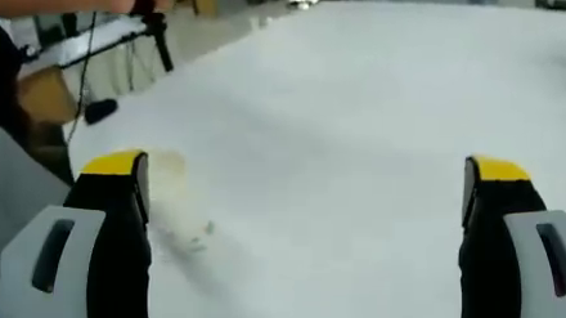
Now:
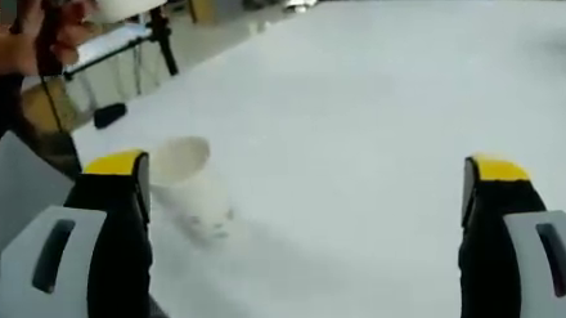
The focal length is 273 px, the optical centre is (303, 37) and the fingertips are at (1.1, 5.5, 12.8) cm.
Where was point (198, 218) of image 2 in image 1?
[175, 232]
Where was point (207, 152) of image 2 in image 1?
[183, 168]
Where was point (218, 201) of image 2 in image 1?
[194, 217]
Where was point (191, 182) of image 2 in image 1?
[167, 196]
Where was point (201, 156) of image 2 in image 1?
[177, 171]
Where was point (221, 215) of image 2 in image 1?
[198, 230]
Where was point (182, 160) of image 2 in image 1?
[161, 171]
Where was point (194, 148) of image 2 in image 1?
[171, 163]
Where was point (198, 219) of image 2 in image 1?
[175, 233]
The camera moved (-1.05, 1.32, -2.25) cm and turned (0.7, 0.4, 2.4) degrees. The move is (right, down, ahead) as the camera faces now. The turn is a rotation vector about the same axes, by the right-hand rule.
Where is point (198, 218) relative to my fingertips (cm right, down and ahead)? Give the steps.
In image 1: (175, 232)
Lens distortion: too large to triangulate
Estimated depth ≈ 19.4 cm
Right of the camera ≈ -9.5 cm
Down from the camera ≈ 16.4 cm
From the fingertips = (right, down, depth) − fingertips = (-9.5, 16.4, 19.4) − (1.1, 5.5, 12.8) = (-10.6, 10.9, 6.6) cm
Between the fingers? no
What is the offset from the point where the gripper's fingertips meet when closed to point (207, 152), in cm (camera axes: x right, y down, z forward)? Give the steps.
In image 1: (183, 168)
Lens distortion: too large to triangulate
Estimated depth ≈ 22.0 cm
Right of the camera ≈ -8.6 cm
Down from the camera ≈ 10.4 cm
From the fingertips = (right, down, depth) − fingertips = (-8.6, 10.4, 22.0) − (1.1, 5.5, 12.8) = (-9.7, 4.9, 9.2) cm
Between the fingers? no
